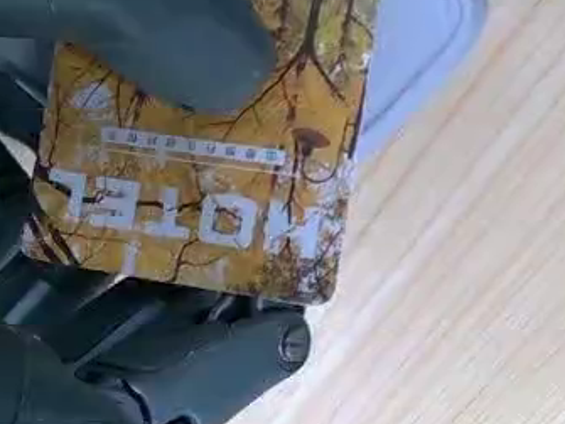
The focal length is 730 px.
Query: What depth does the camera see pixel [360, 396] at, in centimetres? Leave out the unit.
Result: 20.8
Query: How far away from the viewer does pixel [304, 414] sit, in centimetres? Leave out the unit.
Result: 20.8
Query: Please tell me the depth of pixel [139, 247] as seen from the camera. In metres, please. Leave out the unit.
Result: 0.120
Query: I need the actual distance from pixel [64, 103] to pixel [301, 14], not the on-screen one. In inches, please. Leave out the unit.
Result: 1.6
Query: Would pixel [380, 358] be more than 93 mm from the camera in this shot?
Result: yes
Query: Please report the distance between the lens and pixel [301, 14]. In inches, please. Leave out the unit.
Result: 4.7
